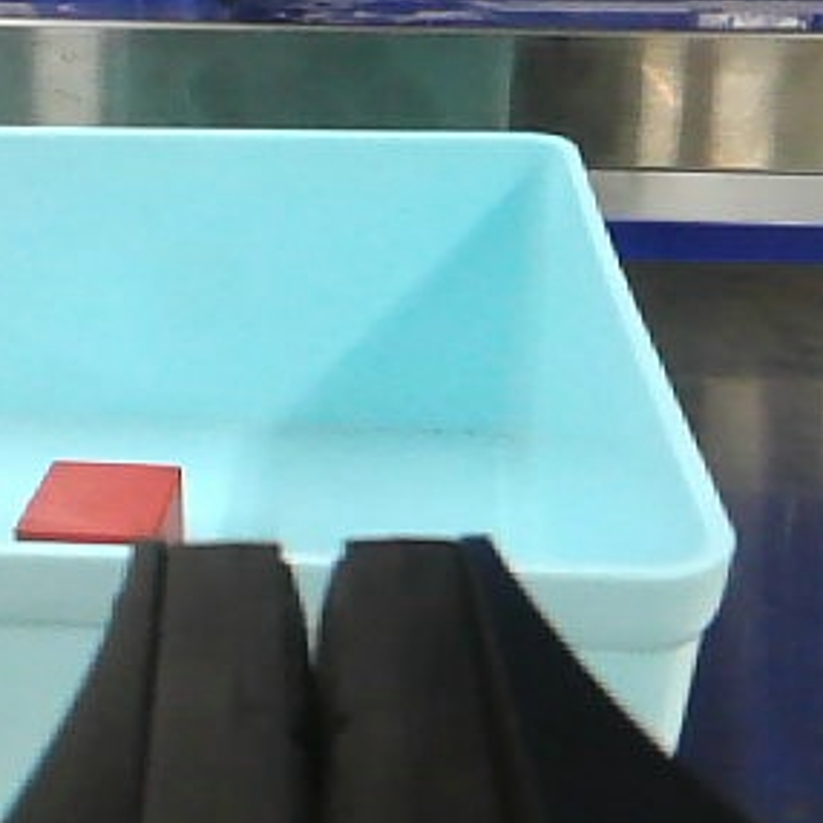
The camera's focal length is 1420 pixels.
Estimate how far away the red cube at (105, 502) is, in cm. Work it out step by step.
Actual size ≈ 3.7 cm
Endpoints: (31, 500), (183, 506)
Size in pixels = √((183 − 31)² + (506 − 500)²) = 152 px
Depth = focal length × actual size / size in pixels = 1420 × 3.7 / 152 = 34.6 cm
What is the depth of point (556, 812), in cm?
7.8
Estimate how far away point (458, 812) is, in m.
0.079
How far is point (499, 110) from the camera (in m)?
0.585
